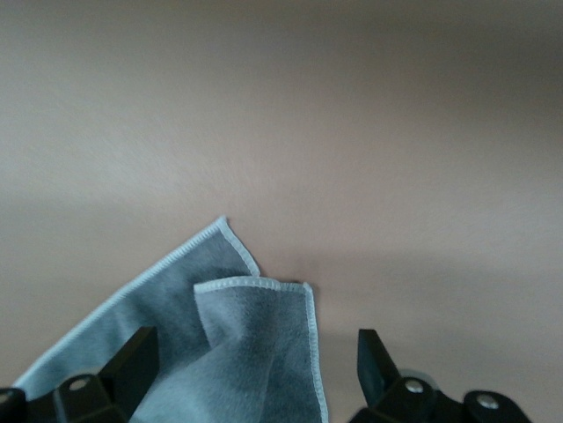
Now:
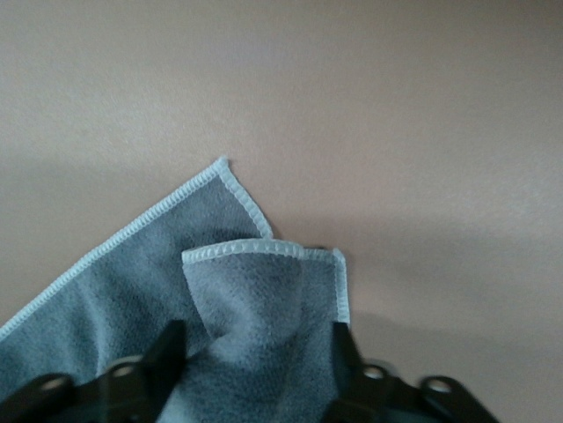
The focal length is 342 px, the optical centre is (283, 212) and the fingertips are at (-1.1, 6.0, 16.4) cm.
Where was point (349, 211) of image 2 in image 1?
[315, 253]
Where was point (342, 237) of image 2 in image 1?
[311, 273]
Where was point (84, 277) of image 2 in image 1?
[118, 306]
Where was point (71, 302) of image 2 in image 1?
[108, 325]
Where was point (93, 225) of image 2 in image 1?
[126, 267]
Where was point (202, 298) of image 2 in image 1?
[208, 318]
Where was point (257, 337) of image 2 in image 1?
[246, 344]
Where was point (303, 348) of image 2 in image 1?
[283, 358]
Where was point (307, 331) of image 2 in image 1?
[286, 345]
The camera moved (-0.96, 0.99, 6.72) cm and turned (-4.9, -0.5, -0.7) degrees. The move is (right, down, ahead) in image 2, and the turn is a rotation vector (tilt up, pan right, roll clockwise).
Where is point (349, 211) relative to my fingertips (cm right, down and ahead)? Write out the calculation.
Same point in image 1: (315, 253)
Lens distortion: small
Corrected for the turn = (315, 253) rotated by (4.9, 0.5, 0.7) degrees = (317, 224)
Disparity in x = 317 - 349 = -32 px
Pixels from centre = 317 - 283 = 34 px
Depth = (focal length * move right - pixels from centre * move ahead) / disparity = (342 * (-0.96) - 34 * 6.72) / (-32) = (-328.32 - 228.48) / (-32) = -556.8 / (-32) = 17.4 cm
Right of the camera = (x - centre x) * depth / focal length = (349 - 283) * 17.4 / 342 = 3.4 cm
Down from the camera = (y - centre y) * depth / focal length = (211 - 212) * 17.4 / 342 = -0.1 cm
From the fingertips = (right, down, depth) - fingertips = (3.4, -0.1, 17.4) - (-1.1, 6.0, 16.4) = (4.5, -6.1, 1.0) cm
If I closed now, would that point be between the fingertips? no
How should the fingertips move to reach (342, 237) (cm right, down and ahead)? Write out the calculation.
Same point in image 1: (311, 273)
Lens distortion: small
Corrected for the turn = (311, 273) rotated by (4.9, 0.5, 0.7) degrees = (313, 244)
Disparity in x = 313 - 342 = -29 px
Pixels from centre = 313 - 283 = 30 px
Depth = (focal length * move right - pixels from centre * move ahead) / disparity = (342 * (-0.96) - 30 * 6.72) / (-29) = (-328.32 - 201.6) / (-29) = -529.92 / (-29) = 18.3 cm
Right of the camera = (x - centre x) * depth / focal length = (342 - 283) * 18.3 / 342 = 3.2 cm
Down from the camera = (y - centre y) * depth / focal length = (237 - 212) * 18.3 / 342 = 1.3 cm
From the fingertips = (right, down, depth) - fingertips = (3.2, 1.3, 18.3) - (-1.1, 6.0, 16.4) = (4.3, -4.7, 1.9) cm
If I closed now, would that point be between the fingertips? no
